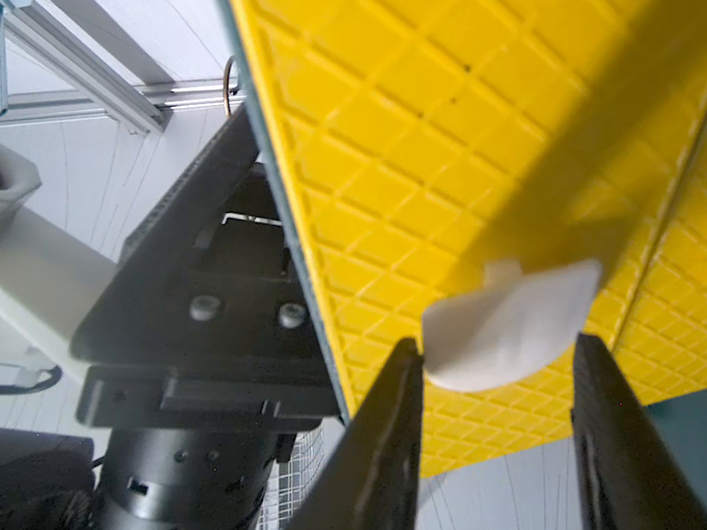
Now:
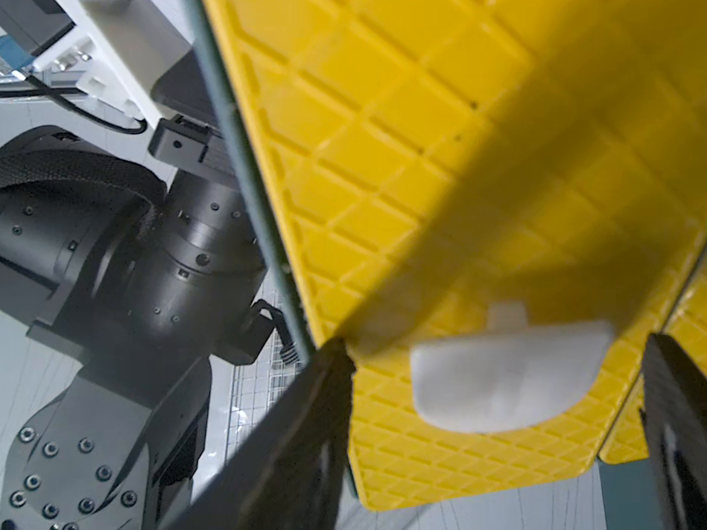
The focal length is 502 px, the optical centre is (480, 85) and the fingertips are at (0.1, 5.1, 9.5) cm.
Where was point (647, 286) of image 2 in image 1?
[627, 234]
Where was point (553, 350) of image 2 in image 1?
[549, 293]
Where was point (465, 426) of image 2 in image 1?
[472, 384]
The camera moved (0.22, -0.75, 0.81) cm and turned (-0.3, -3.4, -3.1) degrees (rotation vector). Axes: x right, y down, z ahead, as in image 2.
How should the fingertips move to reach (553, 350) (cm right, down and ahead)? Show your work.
In image 1: (549, 293)
Lens distortion: small
With the camera's turn undone = (549, 293) rotated by (0.3, 3.4, 3.1) degrees = (568, 296)
Disparity in y = 296 - 350 = -54 px
Pixels from centre = 296 - 85 = 211 px
Depth = (focal length * move down - pixels from centre * move ahead) / disparity = (502 * (-0.75) - 211 * 0.81) / (-54) = (-376.5 - 170.91) / (-54) = -547.41 / (-54) = 10.1 cm
Right of the camera ~ 1.5 cm
Down from the camera ~ 5.0 cm
From the fingertips = (right, down, depth) - fingertips = (1.5, 5.0, 10.1) - (0.1, 5.1, 9.5) = (1.4, -0.1, 0.6) cm
Between the fingers? maybe
